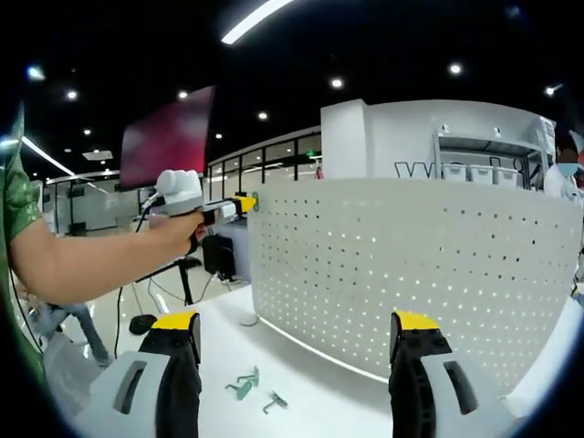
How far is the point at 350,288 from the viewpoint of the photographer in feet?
0.984

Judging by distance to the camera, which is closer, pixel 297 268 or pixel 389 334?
pixel 389 334

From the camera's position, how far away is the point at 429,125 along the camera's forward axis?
186.3 centimetres

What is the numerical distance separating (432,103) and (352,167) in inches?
63.21

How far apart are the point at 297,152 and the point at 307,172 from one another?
0.527 metres

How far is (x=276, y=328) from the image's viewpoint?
1.515 feet

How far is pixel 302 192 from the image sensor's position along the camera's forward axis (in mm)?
347

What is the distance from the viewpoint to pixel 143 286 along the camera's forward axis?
204.5cm

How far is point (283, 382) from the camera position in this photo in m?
0.280

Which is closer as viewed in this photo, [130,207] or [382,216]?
[382,216]

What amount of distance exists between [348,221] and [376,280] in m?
0.103

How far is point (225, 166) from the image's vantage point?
5.480m

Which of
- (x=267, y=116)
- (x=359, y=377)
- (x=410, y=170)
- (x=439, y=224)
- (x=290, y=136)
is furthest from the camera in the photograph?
(x=290, y=136)

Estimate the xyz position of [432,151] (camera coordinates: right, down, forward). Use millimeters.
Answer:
(1792, -968, 1921)

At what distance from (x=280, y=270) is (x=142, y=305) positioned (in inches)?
90.97

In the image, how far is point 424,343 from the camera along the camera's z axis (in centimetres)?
5.8

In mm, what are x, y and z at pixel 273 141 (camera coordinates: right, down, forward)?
(-534, -2042, 4363)
